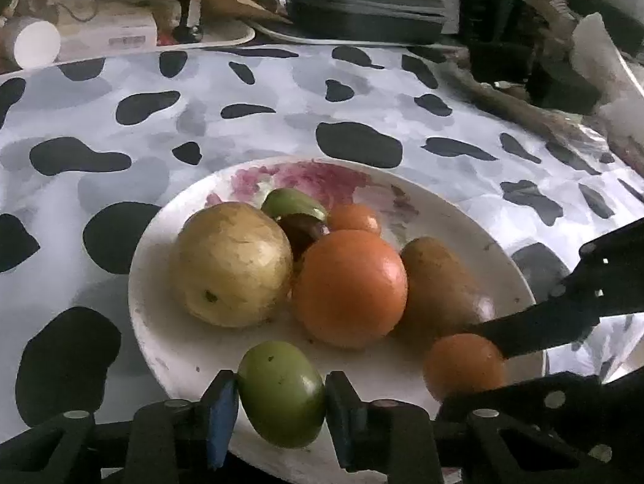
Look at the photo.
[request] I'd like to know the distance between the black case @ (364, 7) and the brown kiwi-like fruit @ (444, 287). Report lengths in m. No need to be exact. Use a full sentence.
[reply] distance from the black case @ (364, 7) to the brown kiwi-like fruit @ (444, 287) is roughly 0.44 metres
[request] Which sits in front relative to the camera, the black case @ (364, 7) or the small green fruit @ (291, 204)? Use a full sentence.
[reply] When the black case @ (364, 7) and the small green fruit @ (291, 204) are compared by distance to the camera, the closer is the small green fruit.
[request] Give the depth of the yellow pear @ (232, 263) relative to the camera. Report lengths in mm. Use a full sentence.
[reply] Along the camera's viewing axis, the yellow pear @ (232, 263) is 175 millimetres out.
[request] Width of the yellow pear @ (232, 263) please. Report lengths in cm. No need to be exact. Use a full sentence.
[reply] The real width of the yellow pear @ (232, 263) is roughly 5 centimetres.
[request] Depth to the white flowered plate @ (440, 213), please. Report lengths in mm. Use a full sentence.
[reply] From the lens, the white flowered plate @ (440, 213) is about 267 millimetres away.
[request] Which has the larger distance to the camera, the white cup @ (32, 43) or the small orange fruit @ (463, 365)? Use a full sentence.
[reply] Of the white cup @ (32, 43) and the small orange fruit @ (463, 365), the one with the larger depth is the white cup.
